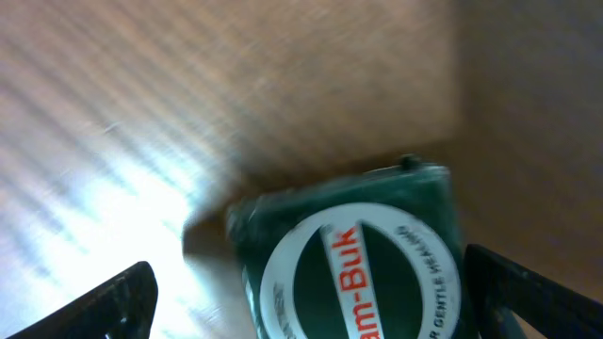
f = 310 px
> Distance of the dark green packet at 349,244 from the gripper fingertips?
2.2 cm
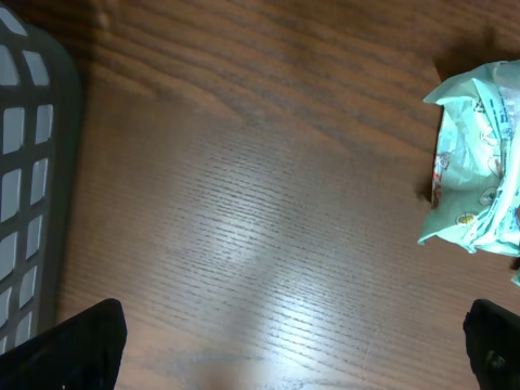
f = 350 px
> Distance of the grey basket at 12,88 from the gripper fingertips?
16.5 cm
